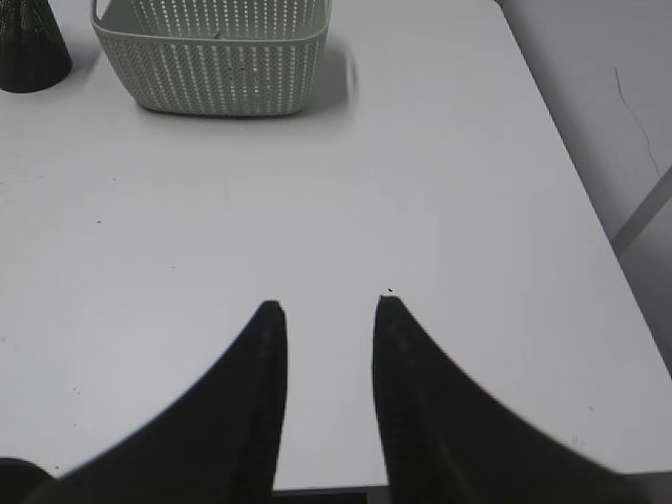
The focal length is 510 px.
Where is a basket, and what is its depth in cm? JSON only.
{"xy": [215, 54], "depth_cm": 42.6}
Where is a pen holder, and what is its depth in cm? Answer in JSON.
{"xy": [26, 47], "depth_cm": 48.0}
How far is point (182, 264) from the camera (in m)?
0.390
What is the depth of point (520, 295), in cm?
38.7
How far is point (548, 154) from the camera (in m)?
0.483
